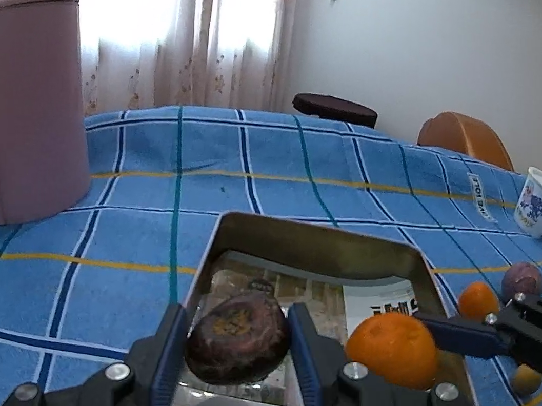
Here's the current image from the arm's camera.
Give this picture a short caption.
A robot gripper reaches for a dark fruit at a metal tray on a blue checked cloth.
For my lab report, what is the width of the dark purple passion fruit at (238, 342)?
about 3.9 cm
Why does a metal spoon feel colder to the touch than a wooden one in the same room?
Metal conducts heat away from your skin faster than wood does.
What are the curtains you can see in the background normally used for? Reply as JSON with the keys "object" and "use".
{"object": "curtains", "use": "covering a window to block light and give privacy"}
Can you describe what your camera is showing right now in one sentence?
My gripper is around a dark purple, wrinkled fruit above a metal tray that also has an orange fruit in it, on a blue checked cloth with a curtained window in the background.
